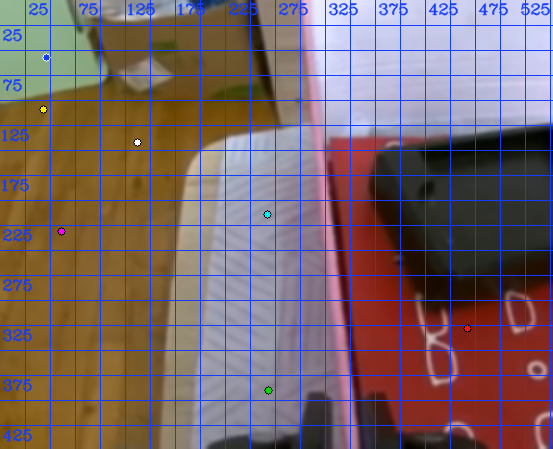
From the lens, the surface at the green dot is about 20.1 centimeters away.
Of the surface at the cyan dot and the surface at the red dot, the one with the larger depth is the surface at the cyan dot.
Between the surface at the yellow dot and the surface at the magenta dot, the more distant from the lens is the surface at the yellow dot.
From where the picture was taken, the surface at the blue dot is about 144.7 centimeters away.
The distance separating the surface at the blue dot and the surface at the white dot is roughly 37.0 centimeters.
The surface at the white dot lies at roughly 135.4 centimeters from the camera.
